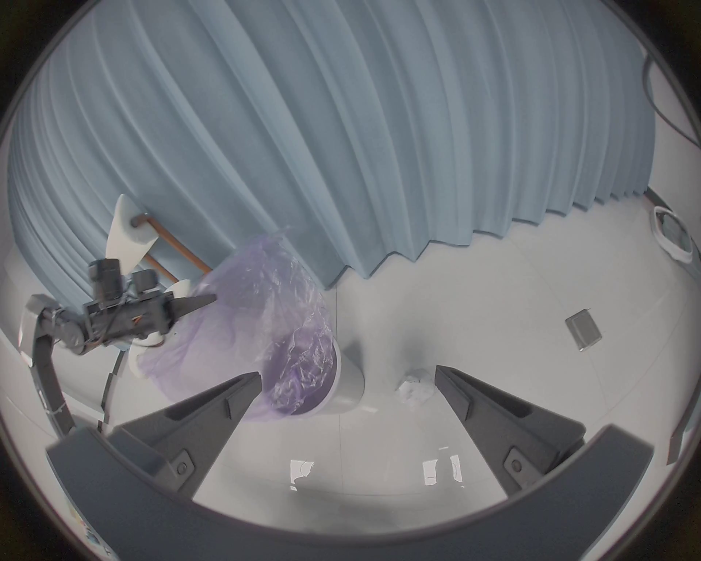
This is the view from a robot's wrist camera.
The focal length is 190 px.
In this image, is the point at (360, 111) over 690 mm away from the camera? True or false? False.
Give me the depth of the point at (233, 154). Somewhere near 389 mm.
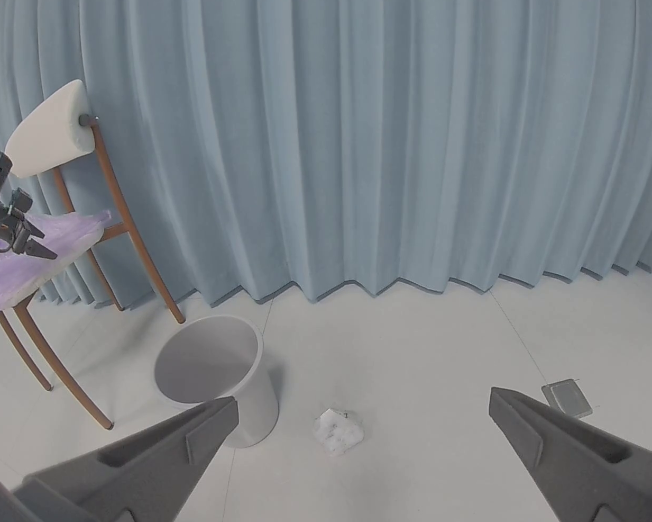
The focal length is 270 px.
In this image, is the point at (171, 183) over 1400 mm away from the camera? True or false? False.
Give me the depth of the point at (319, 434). Somewhere near 518 mm.
